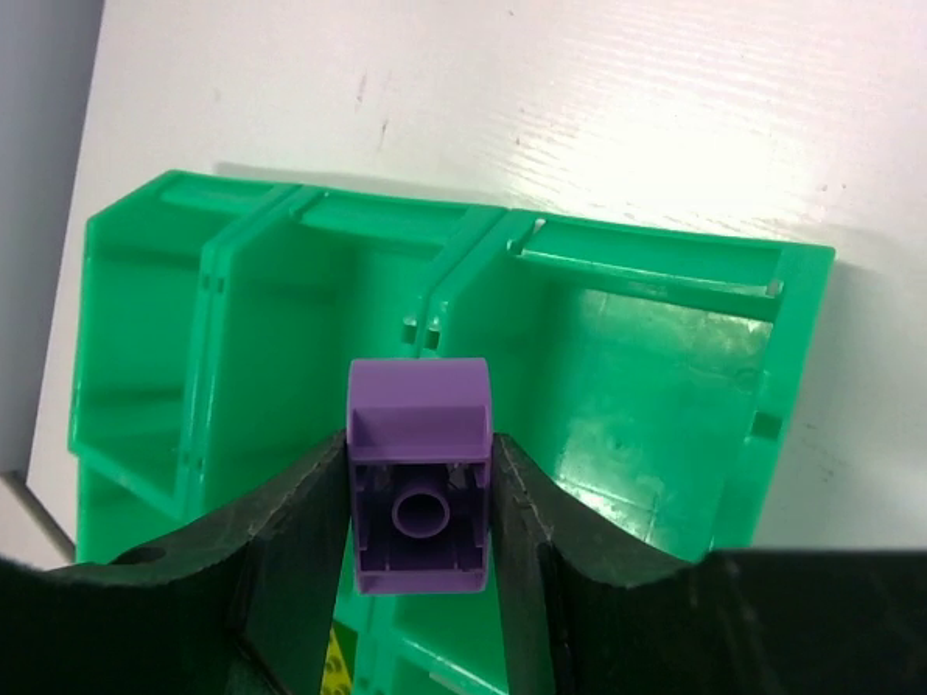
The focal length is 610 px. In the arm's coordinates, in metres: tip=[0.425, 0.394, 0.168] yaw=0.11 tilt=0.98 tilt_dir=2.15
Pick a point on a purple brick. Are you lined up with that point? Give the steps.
Purple brick: pixel (419, 474)
Going straight down, the gripper lands at: (419, 445)
Gap right in the image: about 0.003 m
Gap up in the image: about -0.006 m
Image right, in the arm's axes = (cos(yaw), sin(yaw)) = (cos(0.11), sin(0.11)) = (0.994, 0.110)
Image up, in the arm's axes = (-sin(yaw), cos(yaw)) = (-0.110, 0.994)
Move = gap right * image right + gap up * image up = 0.003 * (0.994, 0.110) + (-0.006) * (-0.110, 0.994) = (0.004, -0.006) m
Goal = tip + move = (0.425, 0.394) + (0.004, -0.006) = (0.429, 0.388) m
Length of the move = sqrt(0.004^2 + (-0.006)^2) = 0.007 m
Lined up (within 0.02 m)? 0.007 < 0.02, so yes
